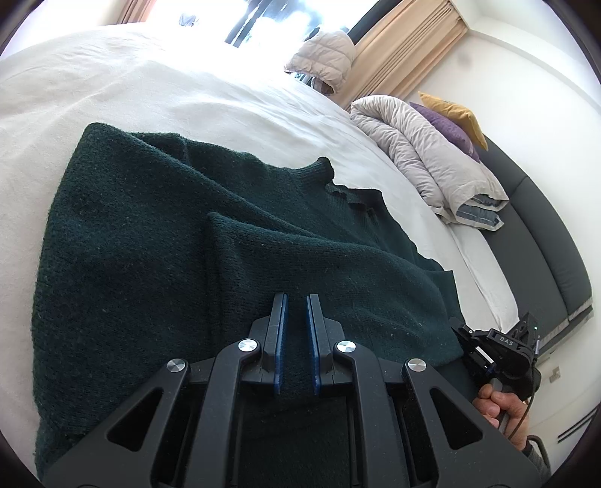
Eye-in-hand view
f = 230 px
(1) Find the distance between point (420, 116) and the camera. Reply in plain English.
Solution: From where the picture was taken, point (420, 116) is about 87.9 centimeters away.
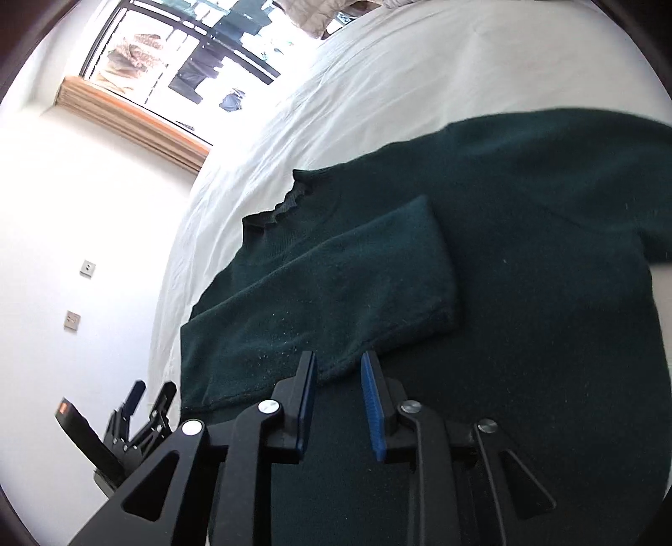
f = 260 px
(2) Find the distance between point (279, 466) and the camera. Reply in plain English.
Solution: From where the picture was taken, point (279, 466) is about 17.0 centimeters away.
